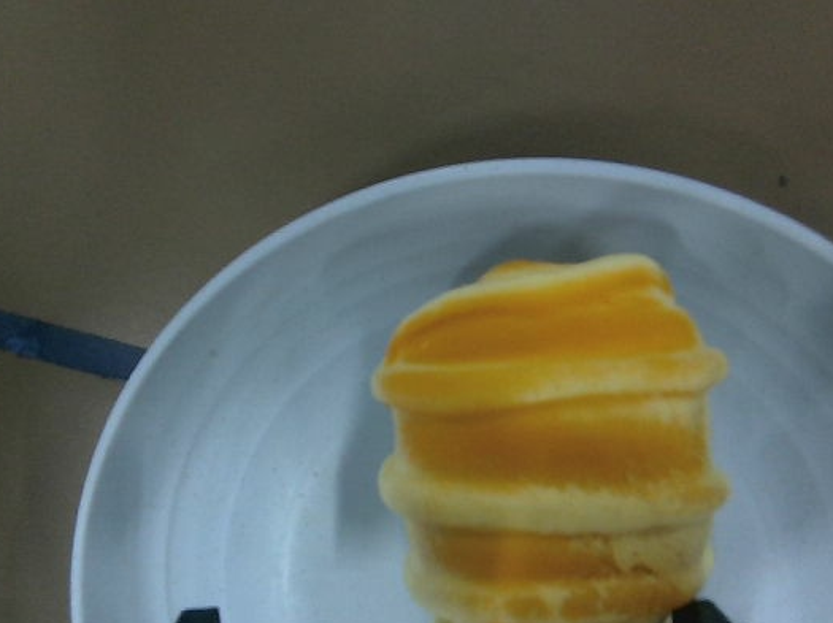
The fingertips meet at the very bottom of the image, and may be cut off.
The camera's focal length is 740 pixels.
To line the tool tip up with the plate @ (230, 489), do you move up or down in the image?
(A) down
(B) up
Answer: (B) up
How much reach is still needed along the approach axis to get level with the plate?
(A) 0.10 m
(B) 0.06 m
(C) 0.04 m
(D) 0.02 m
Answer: (D) 0.02 m
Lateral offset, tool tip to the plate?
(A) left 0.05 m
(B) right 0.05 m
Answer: (A) left 0.05 m
